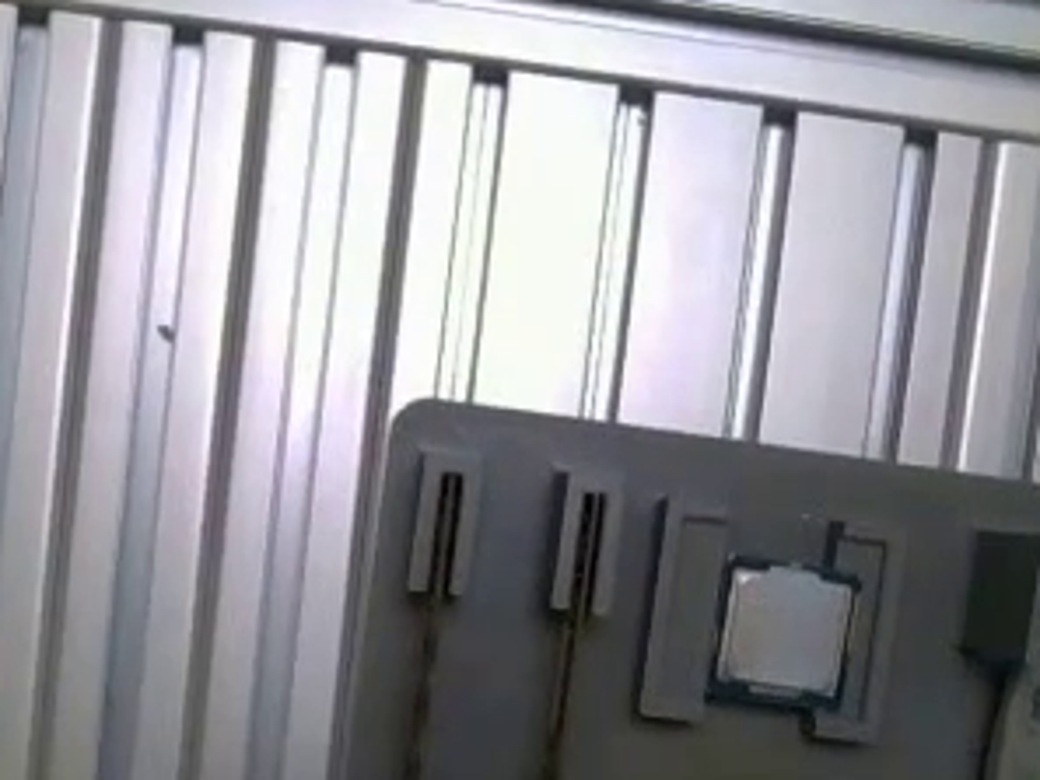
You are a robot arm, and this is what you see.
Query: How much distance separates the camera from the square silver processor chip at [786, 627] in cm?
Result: Roughly 36.0 cm.
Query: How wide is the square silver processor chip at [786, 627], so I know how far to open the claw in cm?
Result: Roughly 3.3 cm.
